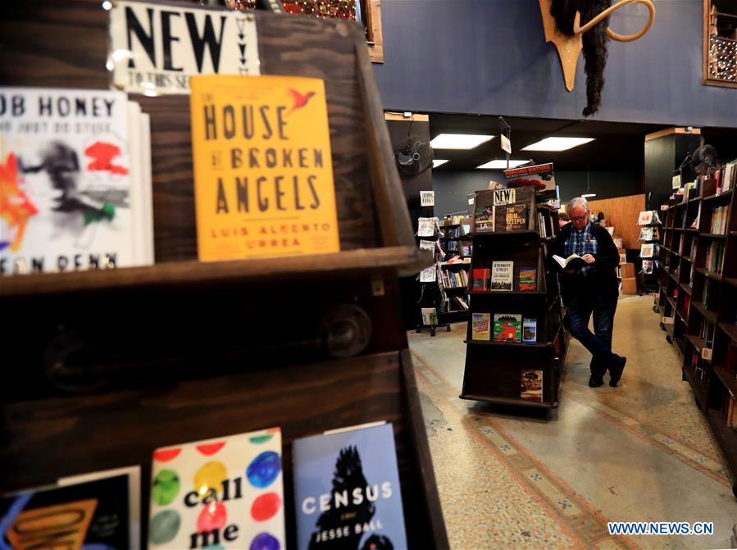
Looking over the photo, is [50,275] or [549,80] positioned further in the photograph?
[549,80]

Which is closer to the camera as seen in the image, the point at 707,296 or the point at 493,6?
the point at 707,296

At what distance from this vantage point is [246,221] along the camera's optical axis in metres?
0.57

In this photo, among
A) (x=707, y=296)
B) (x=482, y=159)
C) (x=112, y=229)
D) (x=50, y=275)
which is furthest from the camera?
(x=482, y=159)

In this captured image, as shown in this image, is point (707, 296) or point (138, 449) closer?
point (138, 449)

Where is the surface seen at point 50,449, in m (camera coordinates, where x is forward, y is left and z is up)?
(0.58, 0.49, -0.27)

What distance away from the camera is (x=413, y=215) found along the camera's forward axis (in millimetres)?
5000

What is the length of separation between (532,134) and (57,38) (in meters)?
7.35

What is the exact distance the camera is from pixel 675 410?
2.89 metres

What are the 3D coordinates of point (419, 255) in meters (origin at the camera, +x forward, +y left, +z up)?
(0.50, -0.07, 0.03)

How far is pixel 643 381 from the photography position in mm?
3467

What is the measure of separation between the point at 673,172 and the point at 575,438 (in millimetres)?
6048

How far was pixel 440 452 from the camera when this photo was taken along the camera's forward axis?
2.51 metres

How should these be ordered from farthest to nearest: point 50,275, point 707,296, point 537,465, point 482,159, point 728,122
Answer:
point 482,159
point 728,122
point 707,296
point 537,465
point 50,275

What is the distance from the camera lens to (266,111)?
1.96 ft

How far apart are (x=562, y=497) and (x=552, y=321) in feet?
5.23

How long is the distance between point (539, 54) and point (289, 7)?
12.0 ft

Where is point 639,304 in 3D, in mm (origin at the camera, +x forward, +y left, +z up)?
(6875, -4939, -539)

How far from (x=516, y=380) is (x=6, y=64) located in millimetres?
3142

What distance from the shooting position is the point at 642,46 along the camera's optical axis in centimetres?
580

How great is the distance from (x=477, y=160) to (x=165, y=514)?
9672mm

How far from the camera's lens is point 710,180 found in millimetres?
3289

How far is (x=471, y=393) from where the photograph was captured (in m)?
3.09
